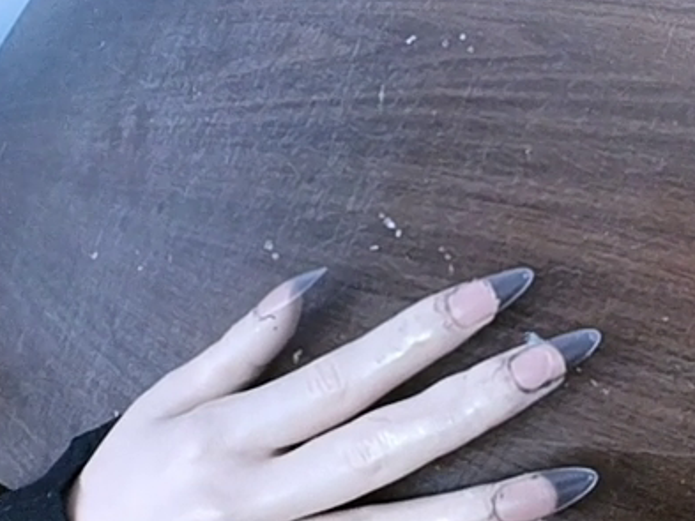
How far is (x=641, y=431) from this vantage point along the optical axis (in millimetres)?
121

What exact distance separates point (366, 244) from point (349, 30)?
0.10 metres

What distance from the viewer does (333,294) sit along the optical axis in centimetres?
18.7

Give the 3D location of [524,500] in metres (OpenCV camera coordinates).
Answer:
(0.036, 0.050, 0.114)

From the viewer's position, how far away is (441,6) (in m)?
0.21

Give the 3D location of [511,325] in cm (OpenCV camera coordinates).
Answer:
(4.2, 1.7, 14.9)

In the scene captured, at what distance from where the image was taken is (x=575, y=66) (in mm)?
167

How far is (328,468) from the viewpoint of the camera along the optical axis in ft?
0.45

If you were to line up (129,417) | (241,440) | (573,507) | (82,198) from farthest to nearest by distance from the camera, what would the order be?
(82,198) > (129,417) > (241,440) > (573,507)

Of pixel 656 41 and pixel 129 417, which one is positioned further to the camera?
pixel 129 417

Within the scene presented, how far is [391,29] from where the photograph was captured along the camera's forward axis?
21.9cm

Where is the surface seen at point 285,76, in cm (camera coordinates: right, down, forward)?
(-2.7, -7.7, 24.5)

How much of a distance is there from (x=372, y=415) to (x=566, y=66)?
11.8cm

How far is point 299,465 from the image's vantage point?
0.465ft

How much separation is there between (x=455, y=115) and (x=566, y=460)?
0.11m

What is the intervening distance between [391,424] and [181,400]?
2.99 inches

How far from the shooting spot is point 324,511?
0.14 m

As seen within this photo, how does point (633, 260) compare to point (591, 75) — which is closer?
point (633, 260)

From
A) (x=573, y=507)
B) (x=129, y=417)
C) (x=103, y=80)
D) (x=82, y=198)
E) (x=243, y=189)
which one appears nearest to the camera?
(x=573, y=507)

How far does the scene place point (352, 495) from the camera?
0.451 ft

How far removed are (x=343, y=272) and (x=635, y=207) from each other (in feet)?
0.29

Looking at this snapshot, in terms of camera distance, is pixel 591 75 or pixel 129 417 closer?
pixel 591 75

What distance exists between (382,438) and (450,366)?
0.104 feet
